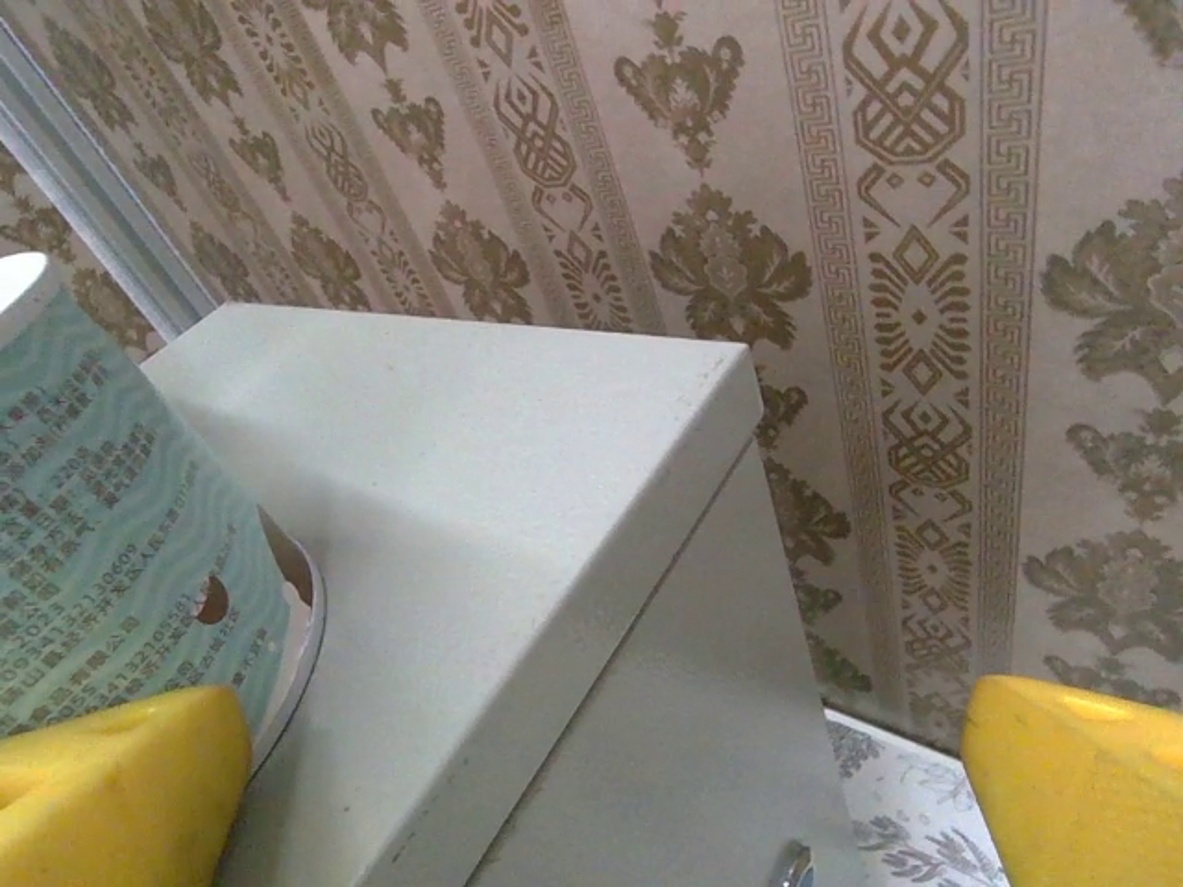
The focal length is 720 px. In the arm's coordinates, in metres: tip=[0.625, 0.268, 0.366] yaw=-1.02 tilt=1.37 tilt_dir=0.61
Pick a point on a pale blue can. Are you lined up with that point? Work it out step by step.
Pale blue can: at (111, 538)
Going straight down, the gripper lands at: (605, 717)
Error right in the image ≈ -0.047 m
Error up in the image ≈ 0.006 m
Image right, in the arm's axes = (cos(yaw), sin(yaw)) = (cos(-1.02), sin(-1.02)) = (0.523, -0.852)
Image up, in the arm's axes = (-sin(yaw), cos(yaw)) = (0.852, 0.523)
Move = error right × image right + error up × image up = -0.047 × (0.523, -0.852) + 0.006 × (0.852, 0.523) = (-0.019, 0.043) m
Target = tip + move = (0.625, 0.268) + (-0.019, 0.043) = (0.606, 0.311) m
Distance to move = √((-0.019)² + 0.043²) = 0.047 m
Lined up (within 0.02 m)? 0.047 ≥ 0.02, so no
